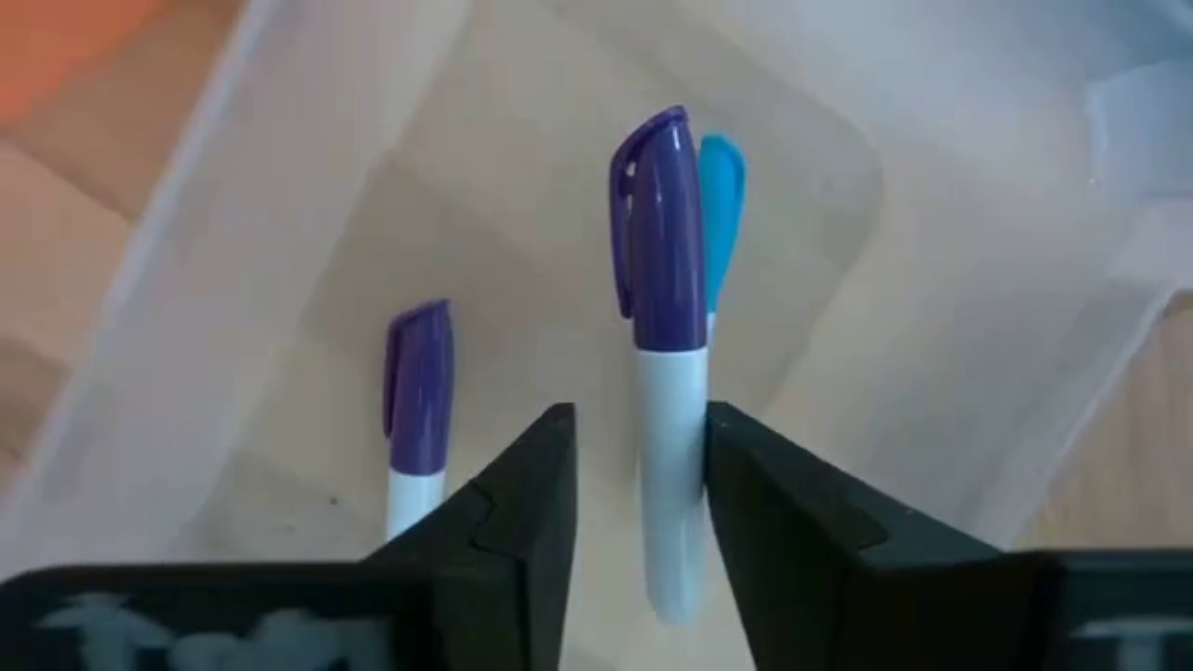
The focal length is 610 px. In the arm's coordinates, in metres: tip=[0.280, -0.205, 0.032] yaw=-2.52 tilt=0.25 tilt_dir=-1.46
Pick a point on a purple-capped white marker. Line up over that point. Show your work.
Purple-capped white marker: pixel (653, 170)
Where the gripper would land: (653, 437)
Offset right in the image ≈ -0.002 m
Offset up in the image ≈ 0.046 m
Image right, in the arm's axes = (cos(yaw), sin(yaw)) = (cos(-2.52), sin(-2.52)) = (-0.813, -0.582)
Image up, in the arm's axes = (-sin(yaw), cos(yaw)) = (0.582, -0.813)
Move = offset right × image right + offset up × image up = -0.002 × (-0.813, -0.582) + 0.046 × (0.582, -0.813) = (0.028, -0.036) m
Target = tip + move = (0.280, -0.205) + (0.028, -0.036) = (0.308, -0.241) m
Distance to move = √(0.028² + (-0.036)²) = 0.046 m
Lined up before the move (within 0.02 m)? 0.046 ≥ 0.02, so no
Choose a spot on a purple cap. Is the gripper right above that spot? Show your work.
Purple cap: pixel (420, 356)
Where the gripper would land: (653, 437)
Offset right in the image ≈ -0.045 m
Offset up in the image ≈ 0.009 m
Image right, in the arm's axes = (cos(yaw), sin(yaw)) = (cos(-2.52), sin(-2.52)) = (-0.813, -0.582)
Image up, in the arm's axes = (-sin(yaw), cos(yaw)) = (0.582, -0.813)
Move = offset right × image right + offset up × image up = -0.045 × (-0.813, -0.582) + 0.009 × (0.582, -0.813) = (0.042, 0.019) m
Target = tip + move = (0.280, -0.205) + (0.042, 0.019) = (0.322, -0.186) m
Distance to move = √(0.042² + 0.019²) = 0.046 m
Lined up (within 0.02 m)? 0.046 ≥ 0.02, so no
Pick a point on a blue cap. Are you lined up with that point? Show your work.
Blue cap: pixel (722, 164)
Where the gripper would land: (653, 437)
Offset right in the image ≈ 0.021 m
Offset up in the image ≈ 0.051 m
Image right, in the arm's axes = (cos(yaw), sin(yaw)) = (cos(-2.52), sin(-2.52)) = (-0.813, -0.582)
Image up, in the arm's axes = (-sin(yaw), cos(yaw)) = (0.582, -0.813)
Move = offset right × image right + offset up × image up = 0.021 × (-0.813, -0.582) + 0.051 × (0.582, -0.813) = (0.013, -0.054) m
Target = tip + move = (0.280, -0.205) + (0.013, -0.054) = (0.293, -0.259) m
Distance to move = √(0.013² + (-0.054)²) = 0.056 m
Lined up (within 0.02 m)? 0.056 ≥ 0.02, so no
